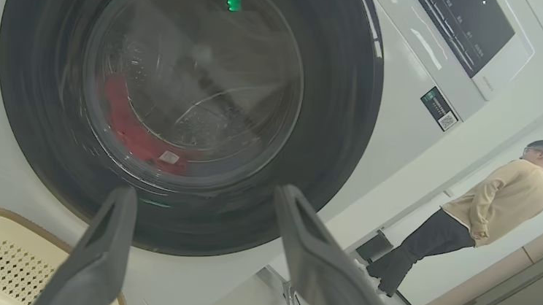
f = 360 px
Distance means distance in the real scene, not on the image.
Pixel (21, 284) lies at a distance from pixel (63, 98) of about 27 centimeters.
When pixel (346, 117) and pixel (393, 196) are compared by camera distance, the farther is pixel (393, 196).
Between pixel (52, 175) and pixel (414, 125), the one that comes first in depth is pixel (52, 175).
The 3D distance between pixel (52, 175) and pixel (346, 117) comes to 33 centimeters.
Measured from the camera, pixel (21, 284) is 42 centimeters away.
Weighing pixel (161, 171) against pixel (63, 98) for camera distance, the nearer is pixel (63, 98).
